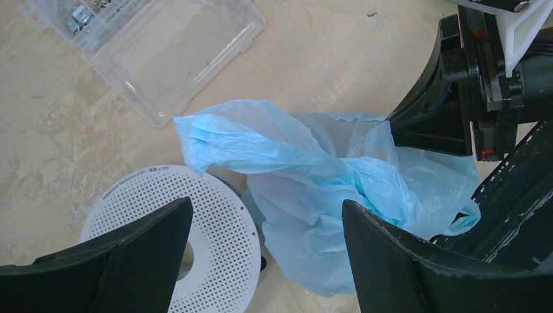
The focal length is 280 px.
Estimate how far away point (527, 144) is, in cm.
35.6
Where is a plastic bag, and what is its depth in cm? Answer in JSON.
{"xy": [319, 159], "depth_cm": 21.0}
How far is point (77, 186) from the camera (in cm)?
37.0
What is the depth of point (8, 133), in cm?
37.5
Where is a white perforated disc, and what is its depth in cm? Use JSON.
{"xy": [216, 289], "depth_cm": 29.5}
